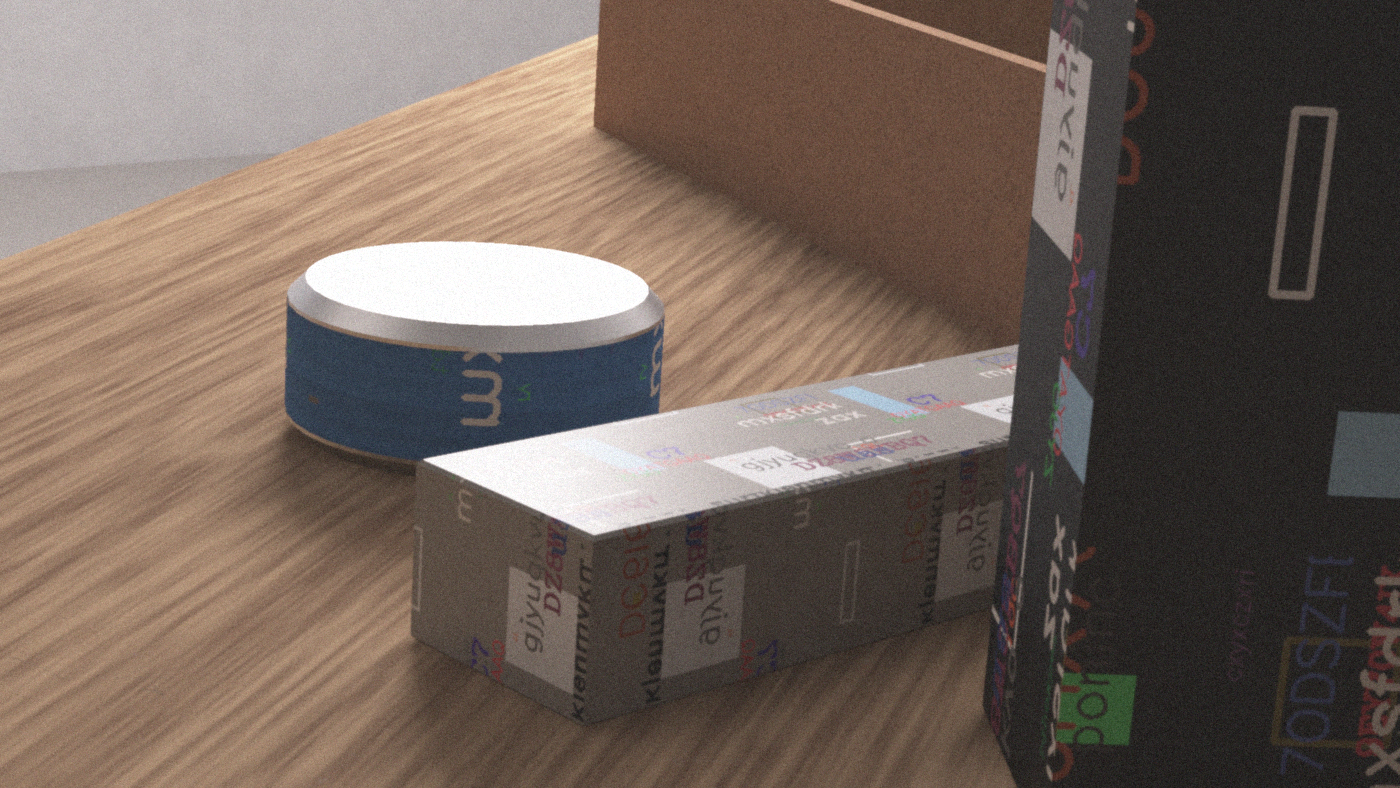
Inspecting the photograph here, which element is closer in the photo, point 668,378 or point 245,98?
point 668,378

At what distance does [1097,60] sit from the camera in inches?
15.31

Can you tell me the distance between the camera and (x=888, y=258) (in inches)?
30.12

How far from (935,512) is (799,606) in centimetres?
3.6

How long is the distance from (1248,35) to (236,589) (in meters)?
0.223

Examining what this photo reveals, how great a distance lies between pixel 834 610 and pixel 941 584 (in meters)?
0.029

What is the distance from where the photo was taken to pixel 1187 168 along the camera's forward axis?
373 millimetres

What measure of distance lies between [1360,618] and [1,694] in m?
0.221

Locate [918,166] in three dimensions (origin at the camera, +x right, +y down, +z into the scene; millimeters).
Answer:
(62, -65, 745)

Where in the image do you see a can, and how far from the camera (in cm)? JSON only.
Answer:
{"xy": [465, 349], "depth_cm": 54.9}

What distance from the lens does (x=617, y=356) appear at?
0.566 m

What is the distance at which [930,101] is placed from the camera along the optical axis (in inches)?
29.00

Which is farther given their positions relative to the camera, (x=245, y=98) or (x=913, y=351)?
(x=245, y=98)

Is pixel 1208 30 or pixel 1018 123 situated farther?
pixel 1018 123

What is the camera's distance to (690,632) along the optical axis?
0.449 m

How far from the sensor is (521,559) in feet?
1.455

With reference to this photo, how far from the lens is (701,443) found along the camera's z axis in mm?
482

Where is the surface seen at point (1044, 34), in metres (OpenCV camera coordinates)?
(0.137, -0.143, 1.037)
